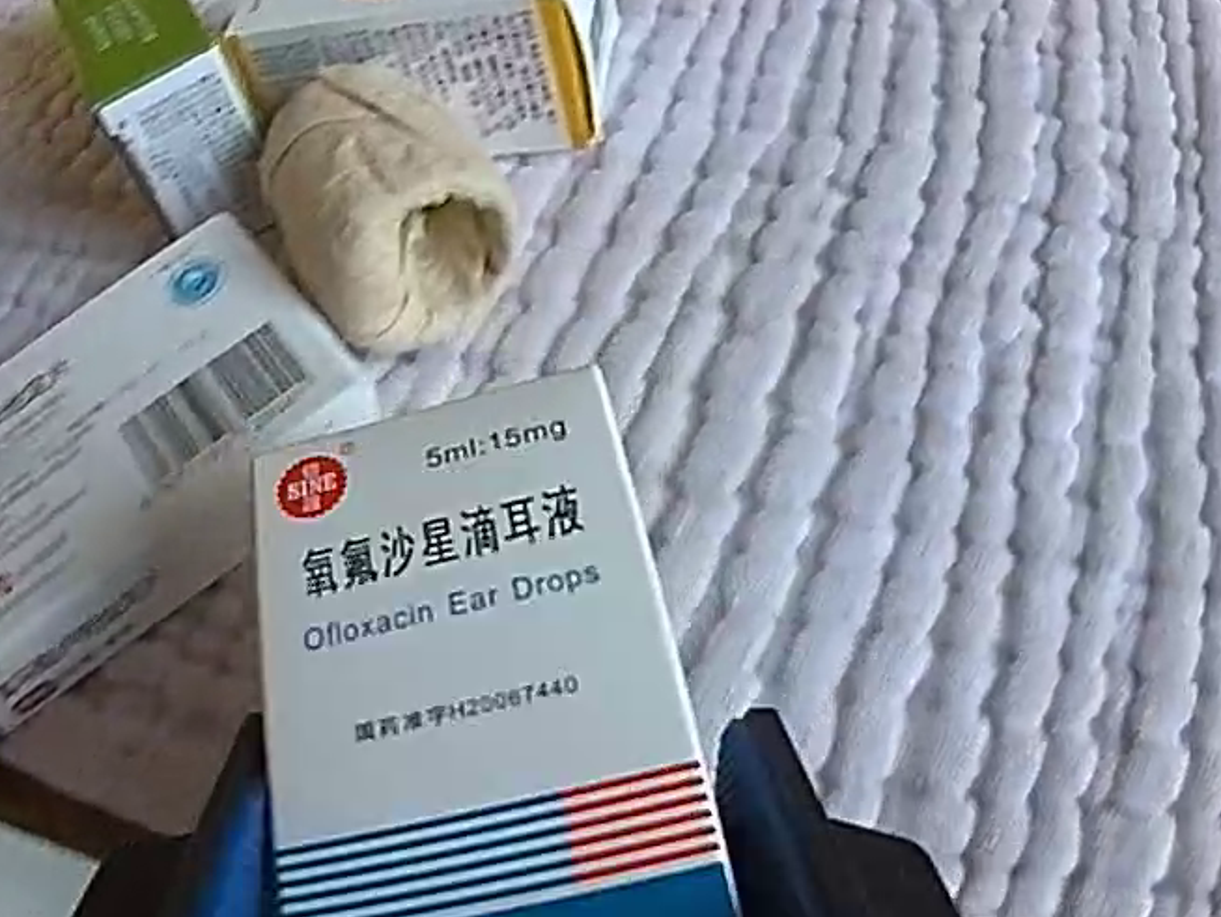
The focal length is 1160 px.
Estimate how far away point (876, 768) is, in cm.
14.4
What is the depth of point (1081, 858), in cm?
13.2
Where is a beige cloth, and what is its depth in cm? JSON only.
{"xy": [389, 198], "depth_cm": 16.9}
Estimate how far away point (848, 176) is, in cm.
20.1
